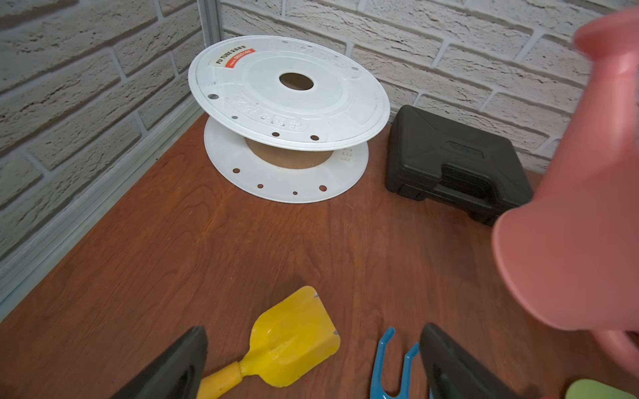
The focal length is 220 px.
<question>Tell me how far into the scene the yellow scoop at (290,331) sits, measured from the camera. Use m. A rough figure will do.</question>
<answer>0.24 m</answer>
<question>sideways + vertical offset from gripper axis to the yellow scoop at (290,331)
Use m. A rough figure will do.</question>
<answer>0.03 m left, 0.13 m down</answer>
